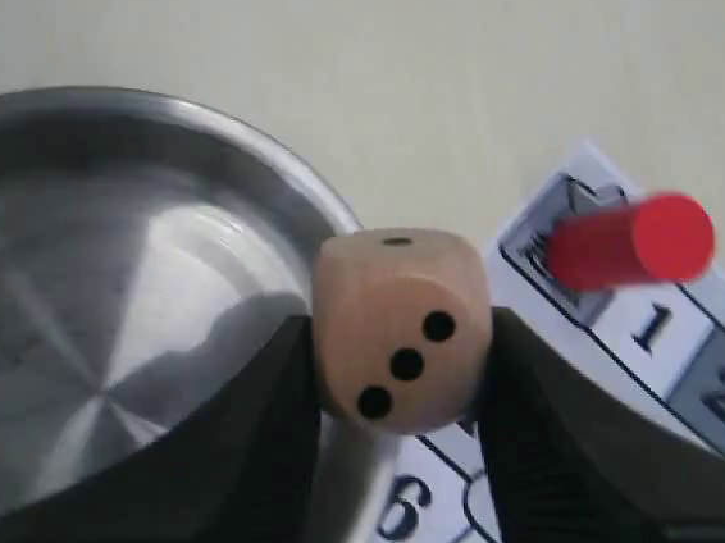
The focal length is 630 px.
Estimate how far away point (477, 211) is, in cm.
25.9
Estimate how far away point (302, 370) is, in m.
0.10
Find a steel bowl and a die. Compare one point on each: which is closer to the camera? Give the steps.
Steel bowl: pixel (145, 233), depth ≈ 21.8 cm
Die: pixel (401, 293), depth ≈ 10.9 cm
Compare the depths: 10.9 < 21.8
Closer to the camera: die
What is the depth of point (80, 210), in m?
0.21
